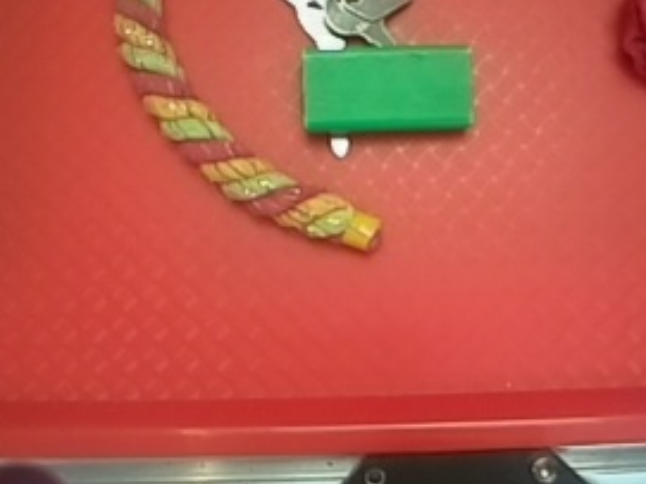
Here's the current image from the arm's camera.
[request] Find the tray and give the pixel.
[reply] column 394, row 394
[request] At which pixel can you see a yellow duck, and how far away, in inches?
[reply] not in this picture
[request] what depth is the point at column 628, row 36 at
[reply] 11.1 inches
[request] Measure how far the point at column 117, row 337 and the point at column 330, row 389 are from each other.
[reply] 3.3 inches
